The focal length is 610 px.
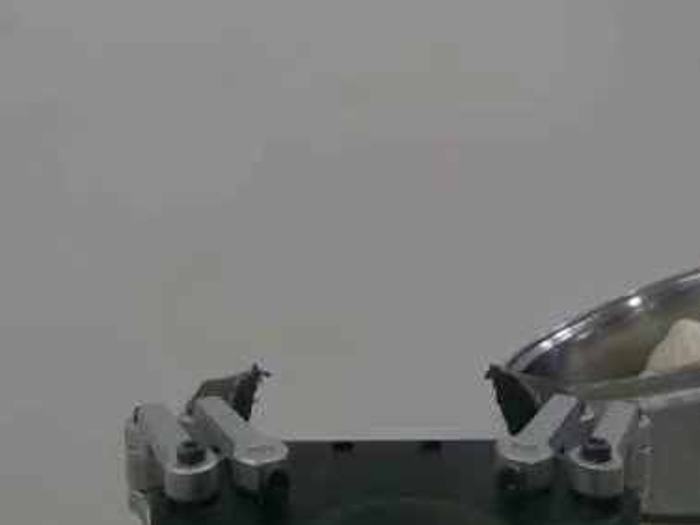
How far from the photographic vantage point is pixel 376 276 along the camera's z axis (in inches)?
26.82

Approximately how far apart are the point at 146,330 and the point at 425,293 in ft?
1.031

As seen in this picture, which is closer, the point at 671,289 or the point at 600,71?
the point at 671,289

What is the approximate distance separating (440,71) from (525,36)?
10.5 centimetres

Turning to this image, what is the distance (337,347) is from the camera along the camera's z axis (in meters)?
0.684

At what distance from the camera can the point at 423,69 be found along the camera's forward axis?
67.5cm

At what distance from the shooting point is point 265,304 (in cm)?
68.4

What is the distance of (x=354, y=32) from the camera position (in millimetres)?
675

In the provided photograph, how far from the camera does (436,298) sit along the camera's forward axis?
680 mm

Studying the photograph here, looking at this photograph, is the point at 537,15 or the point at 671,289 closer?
the point at 671,289

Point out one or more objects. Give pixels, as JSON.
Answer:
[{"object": "bun", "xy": [697, 345]}]

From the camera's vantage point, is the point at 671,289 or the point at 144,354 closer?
the point at 671,289

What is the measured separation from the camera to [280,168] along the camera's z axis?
0.679 meters

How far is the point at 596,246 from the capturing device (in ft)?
2.229

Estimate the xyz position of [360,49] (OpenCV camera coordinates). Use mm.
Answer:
(11, -238, 675)

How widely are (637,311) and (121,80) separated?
1.889ft

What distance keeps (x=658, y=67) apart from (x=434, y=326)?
0.386 m

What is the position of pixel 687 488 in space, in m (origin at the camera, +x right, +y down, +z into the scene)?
(0.158, 0.105, 0.290)
